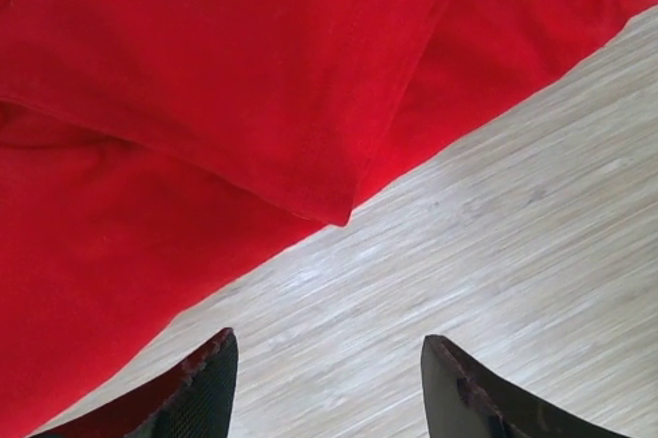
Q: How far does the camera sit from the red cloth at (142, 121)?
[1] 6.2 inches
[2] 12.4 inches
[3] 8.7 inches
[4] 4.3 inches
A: 1
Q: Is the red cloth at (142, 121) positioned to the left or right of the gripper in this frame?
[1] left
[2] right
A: 1
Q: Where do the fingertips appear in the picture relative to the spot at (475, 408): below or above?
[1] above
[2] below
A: 1
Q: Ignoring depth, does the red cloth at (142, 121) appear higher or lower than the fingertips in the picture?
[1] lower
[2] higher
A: 2
